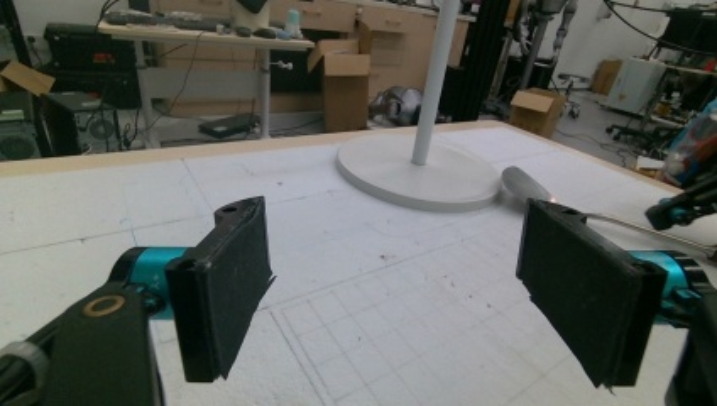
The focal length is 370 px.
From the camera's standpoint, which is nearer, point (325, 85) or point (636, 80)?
point (325, 85)

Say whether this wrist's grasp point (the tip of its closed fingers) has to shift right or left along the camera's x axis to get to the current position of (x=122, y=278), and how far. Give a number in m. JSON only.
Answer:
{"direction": "left", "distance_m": 0.058}

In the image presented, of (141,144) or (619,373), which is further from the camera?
(141,144)

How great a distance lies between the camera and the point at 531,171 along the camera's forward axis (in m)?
0.530

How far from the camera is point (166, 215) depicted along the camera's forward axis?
1.057 ft

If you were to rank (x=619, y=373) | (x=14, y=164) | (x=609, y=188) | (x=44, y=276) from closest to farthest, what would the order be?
(x=619, y=373) < (x=44, y=276) < (x=14, y=164) < (x=609, y=188)

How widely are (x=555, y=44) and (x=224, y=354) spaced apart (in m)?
4.419

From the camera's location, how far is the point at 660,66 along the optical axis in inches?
142.88

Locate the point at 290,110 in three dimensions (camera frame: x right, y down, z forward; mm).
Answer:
(-515, -691, 2750)

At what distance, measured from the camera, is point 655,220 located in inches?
15.44

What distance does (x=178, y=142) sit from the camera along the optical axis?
2.096 metres

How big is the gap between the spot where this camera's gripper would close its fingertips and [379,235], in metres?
0.223

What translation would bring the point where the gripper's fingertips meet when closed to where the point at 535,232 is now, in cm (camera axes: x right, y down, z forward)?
(3.7, 0.0, -1.7)

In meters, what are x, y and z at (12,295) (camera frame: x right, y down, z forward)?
(-0.215, 0.057, 0.227)

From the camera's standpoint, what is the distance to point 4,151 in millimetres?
1200

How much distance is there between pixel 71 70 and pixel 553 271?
3071 mm

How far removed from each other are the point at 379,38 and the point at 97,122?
84.06 inches

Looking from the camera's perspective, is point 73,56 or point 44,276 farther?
point 73,56

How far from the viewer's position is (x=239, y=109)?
97.60 inches

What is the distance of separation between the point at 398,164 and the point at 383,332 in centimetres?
25.8

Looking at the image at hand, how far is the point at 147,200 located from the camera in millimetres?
340

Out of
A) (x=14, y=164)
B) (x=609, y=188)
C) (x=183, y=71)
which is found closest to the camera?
(x=14, y=164)

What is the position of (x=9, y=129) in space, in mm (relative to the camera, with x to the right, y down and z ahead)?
(-1134, -239, 1184)

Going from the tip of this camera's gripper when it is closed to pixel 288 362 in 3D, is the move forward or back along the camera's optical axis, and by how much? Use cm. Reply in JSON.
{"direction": "forward", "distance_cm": 9.6}

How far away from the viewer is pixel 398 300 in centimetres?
26.5

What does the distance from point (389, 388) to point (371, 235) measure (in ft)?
0.489

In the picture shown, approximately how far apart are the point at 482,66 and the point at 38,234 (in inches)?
68.77
